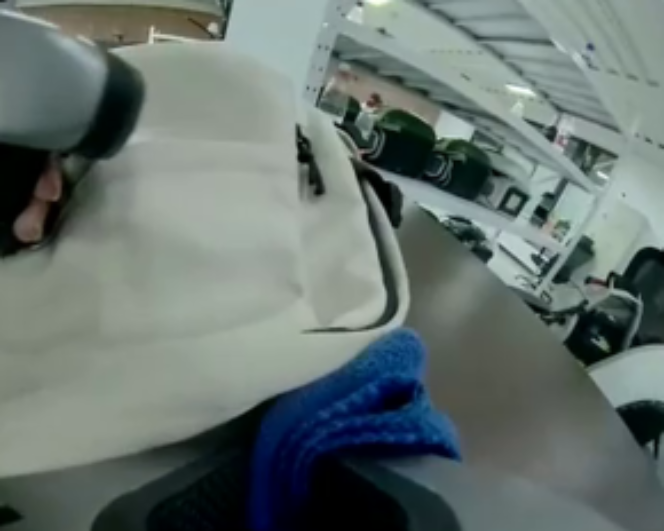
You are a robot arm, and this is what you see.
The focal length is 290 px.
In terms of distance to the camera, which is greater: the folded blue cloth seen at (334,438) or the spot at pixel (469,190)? The spot at pixel (469,190)
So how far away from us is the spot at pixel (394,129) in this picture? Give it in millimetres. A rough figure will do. Roughly 1098 mm
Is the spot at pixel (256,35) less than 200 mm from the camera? No
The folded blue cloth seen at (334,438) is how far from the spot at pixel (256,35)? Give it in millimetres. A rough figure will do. Roughly 782 mm
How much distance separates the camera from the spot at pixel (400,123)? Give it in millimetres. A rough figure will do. Roughly 1108 mm
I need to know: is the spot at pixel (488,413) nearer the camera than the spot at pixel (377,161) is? Yes
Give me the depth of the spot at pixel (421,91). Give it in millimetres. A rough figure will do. Roughly 1377 mm
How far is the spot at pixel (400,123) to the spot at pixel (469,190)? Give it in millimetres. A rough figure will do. Roughly 504 mm
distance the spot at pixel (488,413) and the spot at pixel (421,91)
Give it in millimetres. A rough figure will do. Roughly 1591 mm
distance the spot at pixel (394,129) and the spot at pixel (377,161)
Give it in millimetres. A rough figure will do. Roughly 146 mm
